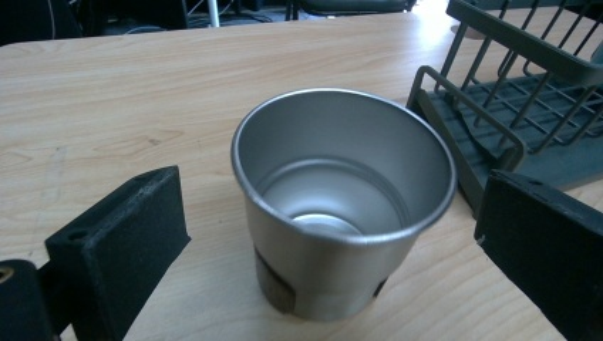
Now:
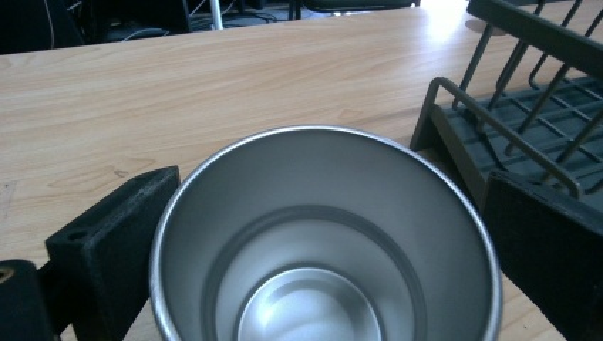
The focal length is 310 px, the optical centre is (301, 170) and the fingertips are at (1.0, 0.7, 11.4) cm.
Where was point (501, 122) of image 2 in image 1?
[472, 101]
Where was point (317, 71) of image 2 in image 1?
[320, 64]
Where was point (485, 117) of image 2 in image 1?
[460, 96]
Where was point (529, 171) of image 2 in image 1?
[494, 141]
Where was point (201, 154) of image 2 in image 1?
[223, 127]
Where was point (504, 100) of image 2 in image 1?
[476, 87]
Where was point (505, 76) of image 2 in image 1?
[476, 64]
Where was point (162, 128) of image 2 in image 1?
[187, 107]
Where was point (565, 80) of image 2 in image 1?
[527, 74]
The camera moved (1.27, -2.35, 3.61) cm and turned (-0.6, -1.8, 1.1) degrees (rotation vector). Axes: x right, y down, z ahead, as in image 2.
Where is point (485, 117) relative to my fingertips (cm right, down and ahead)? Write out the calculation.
Same point in image 1: (460, 96)
Lens distortion: small
Corrected for the turn = (460, 96) rotated by (0.6, 1.8, -1.1) degrees = (471, 88)
Shift in y = 88 - 117 = -29 px
Pixels from centre = 88 - 170 = -82 px
Depth = (focal length × move down - pixels from centre × move ahead) / shift = (310 × (-2.35) - (-82) × 3.61) / (-29) = (-728.5 - (-296.02)) / (-29) = -432.48 / (-29) = 14.9 cm
Right of the camera = (x - centre x) × depth / focal length = (485 - 301) × 14.9 / 310 = 8.8 cm
Down from the camera = (y - centre y) × depth / focal length = (117 - 170) × 14.9 / 310 = -2.5 cm
From the fingertips = (right, down, depth) - fingertips = (8.8, -2.5, 14.9) - (1.0, 0.7, 11.4) = (7.8, -3.2, 3.5) cm
Between the fingers? no
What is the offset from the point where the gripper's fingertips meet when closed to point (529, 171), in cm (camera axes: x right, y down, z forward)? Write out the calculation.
Same point in image 1: (494, 141)
Lens distortion: small
Corrected for the turn = (494, 141) rotated by (0.6, 1.8, -1.1) degrees = (507, 133)
Shift in y = 133 - 171 = -38 px
Pixels from centre = 133 - 170 = -37 px
Depth = (focal length × move down - pixels from centre × move ahead) / shift = (310 × (-2.35) - (-37) × 3.61) / (-38) = (-728.5 - (-133.57)) / (-38) = -594.93 / (-38) = 15.7 cm
Right of the camera = (x - centre x) × depth / focal length = (529 - 301) × 15.7 / 310 = 11.5 cm
Down from the camera = (y - centre y) × depth / focal length = (171 - 170) × 15.7 / 310 = 0.1 cm
From the fingertips = (right, down, depth) - fingertips = (11.5, 0.1, 15.7) - (1.0, 0.7, 11.4) = (10.5, -0.6, 4.3) cm
Between the fingers? no
